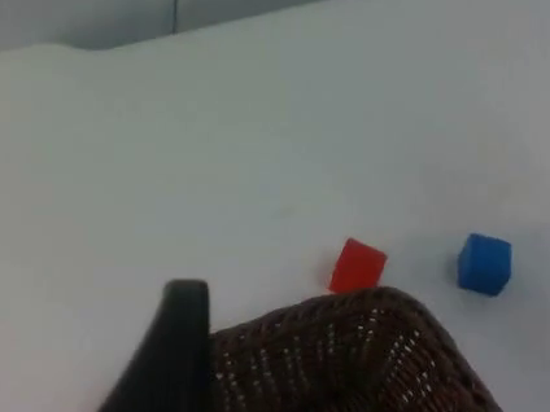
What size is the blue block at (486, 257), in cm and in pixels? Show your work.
True size ≈ 4.0 cm
Edge pixels: (478, 292), (491, 237)
Size in pixels = sqrt((491 - 478)^2 + (292 - 237)^2) = 57 px
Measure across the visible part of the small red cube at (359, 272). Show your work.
True size ≈ 2.8 cm
Edge pixels: (337, 263), (377, 279)
Size in pixels = sqrt((377 - 337)^2 + (279 - 263)^2) = 43 px
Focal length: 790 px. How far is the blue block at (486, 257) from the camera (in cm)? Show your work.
Distance = focal length * true size / size in pixels = 790 * 4.0 / 57 = 55.4 cm
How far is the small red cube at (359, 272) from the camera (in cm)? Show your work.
Distance = focal length * true size / size in pixels = 790 * 2.8 / 43 = 51.4 cm
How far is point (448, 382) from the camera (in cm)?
45.0
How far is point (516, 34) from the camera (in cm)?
77.9
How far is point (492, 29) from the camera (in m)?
0.782
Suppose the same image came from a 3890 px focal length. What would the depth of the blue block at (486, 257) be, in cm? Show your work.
Distance = focal length * true size / size in pixels = 3890 * 4.0 / 57 = 273.0 cm
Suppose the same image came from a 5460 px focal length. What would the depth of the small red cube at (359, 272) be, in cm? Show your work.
Distance = focal length * true size / size in pixels = 5460 * 2.8 / 43 = 355.5 cm
